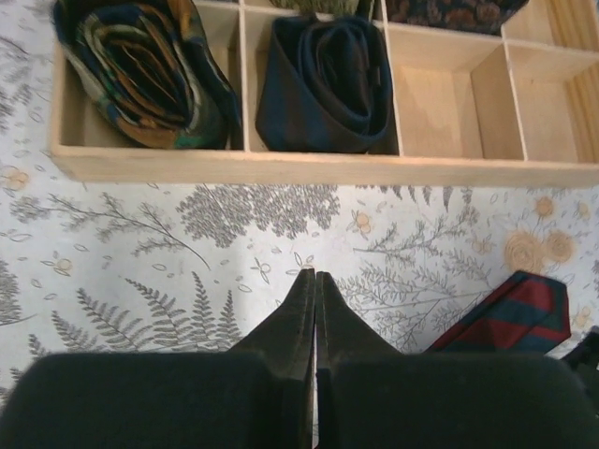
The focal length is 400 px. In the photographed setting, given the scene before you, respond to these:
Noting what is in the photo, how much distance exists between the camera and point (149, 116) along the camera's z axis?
250mm

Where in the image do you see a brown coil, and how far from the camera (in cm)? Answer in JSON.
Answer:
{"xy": [145, 70], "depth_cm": 26.6}

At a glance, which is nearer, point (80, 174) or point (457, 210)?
point (80, 174)

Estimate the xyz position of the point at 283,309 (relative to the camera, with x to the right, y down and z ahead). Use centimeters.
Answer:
(-0.4, 2.2, 10.6)

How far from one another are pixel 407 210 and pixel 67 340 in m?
0.261

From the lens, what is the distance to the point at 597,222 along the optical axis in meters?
0.369

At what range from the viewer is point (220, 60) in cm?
30.6

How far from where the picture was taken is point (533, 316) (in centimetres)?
31.9

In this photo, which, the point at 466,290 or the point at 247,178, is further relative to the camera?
the point at 466,290

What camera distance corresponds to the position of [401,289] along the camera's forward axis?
0.314 metres

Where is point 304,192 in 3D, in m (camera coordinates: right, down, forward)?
(0.005, -0.025, 0.315)

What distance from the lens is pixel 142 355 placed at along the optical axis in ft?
0.114

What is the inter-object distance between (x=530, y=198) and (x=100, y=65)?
14.11 inches

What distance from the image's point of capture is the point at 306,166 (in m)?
0.275

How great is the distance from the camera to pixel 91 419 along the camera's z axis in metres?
0.031

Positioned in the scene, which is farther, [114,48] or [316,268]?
[316,268]

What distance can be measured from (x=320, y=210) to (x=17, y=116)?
0.220 meters

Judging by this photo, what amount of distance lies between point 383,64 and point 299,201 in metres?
0.116
